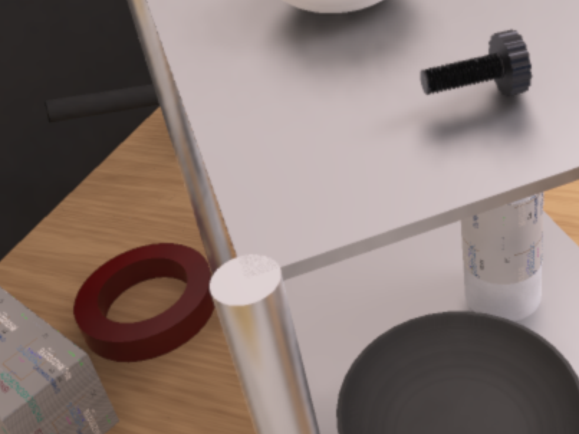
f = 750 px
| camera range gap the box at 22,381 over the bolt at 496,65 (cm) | 25.9 |
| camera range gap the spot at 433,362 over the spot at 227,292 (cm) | 32.5 |
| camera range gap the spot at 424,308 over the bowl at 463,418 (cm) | 8.8 |
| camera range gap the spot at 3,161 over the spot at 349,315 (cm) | 26.4 |
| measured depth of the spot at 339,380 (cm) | 56.2 |
